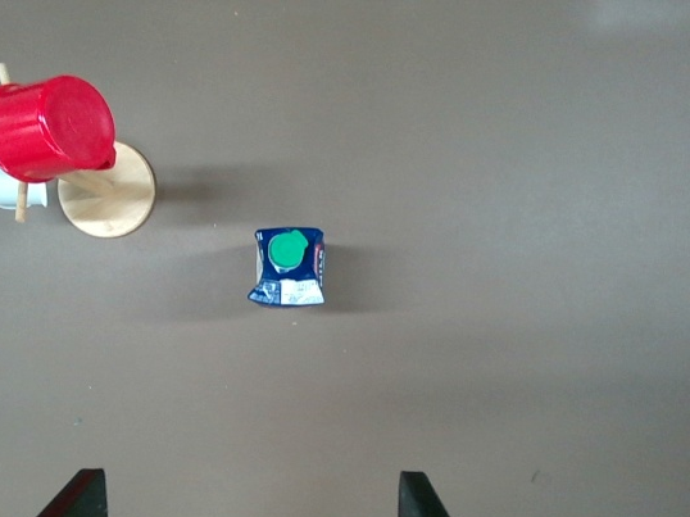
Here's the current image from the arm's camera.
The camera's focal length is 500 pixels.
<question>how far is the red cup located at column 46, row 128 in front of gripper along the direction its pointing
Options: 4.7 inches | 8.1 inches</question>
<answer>8.1 inches</answer>
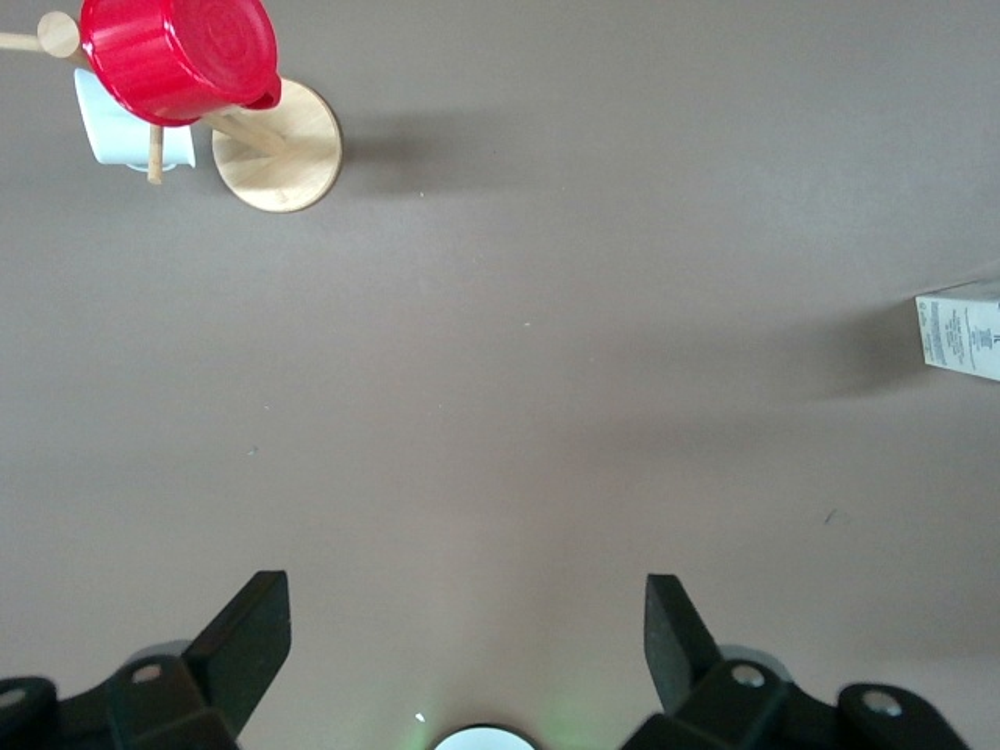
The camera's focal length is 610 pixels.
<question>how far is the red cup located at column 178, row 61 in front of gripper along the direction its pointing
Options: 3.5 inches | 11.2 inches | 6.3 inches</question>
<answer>6.3 inches</answer>
